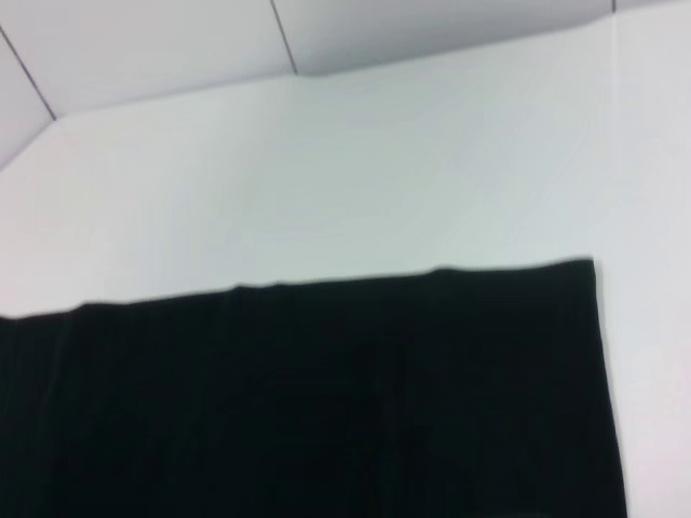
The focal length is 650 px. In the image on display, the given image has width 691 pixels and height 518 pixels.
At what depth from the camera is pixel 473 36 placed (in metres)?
0.798

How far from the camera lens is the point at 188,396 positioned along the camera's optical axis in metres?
0.460

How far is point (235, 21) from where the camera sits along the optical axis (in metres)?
0.845

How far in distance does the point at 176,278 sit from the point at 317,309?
0.158 metres

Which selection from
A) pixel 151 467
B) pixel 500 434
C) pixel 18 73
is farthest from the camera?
pixel 18 73

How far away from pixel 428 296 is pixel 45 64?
735 millimetres

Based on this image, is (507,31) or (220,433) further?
(507,31)

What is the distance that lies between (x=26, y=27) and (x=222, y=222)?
0.501m

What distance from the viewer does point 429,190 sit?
0.572m

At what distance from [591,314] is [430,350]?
103 mm

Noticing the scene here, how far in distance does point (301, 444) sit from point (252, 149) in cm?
41.8

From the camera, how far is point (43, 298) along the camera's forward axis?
0.618 m

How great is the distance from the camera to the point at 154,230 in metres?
0.656

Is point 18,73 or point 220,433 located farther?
point 18,73

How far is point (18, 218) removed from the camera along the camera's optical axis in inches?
30.32

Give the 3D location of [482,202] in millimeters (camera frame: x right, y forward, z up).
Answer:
(107, 536, 49)

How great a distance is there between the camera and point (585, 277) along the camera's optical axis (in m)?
0.440

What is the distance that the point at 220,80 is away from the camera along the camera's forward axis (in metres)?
0.904

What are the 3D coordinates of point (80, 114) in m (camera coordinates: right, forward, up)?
(-0.402, 0.978, 0.217)

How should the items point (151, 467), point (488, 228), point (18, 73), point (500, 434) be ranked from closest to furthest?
1. point (500, 434)
2. point (151, 467)
3. point (488, 228)
4. point (18, 73)

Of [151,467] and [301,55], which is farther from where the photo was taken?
[301,55]

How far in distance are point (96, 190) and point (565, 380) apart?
0.590m

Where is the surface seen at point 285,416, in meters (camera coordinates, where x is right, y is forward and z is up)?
(-0.043, 0.422, -0.099)
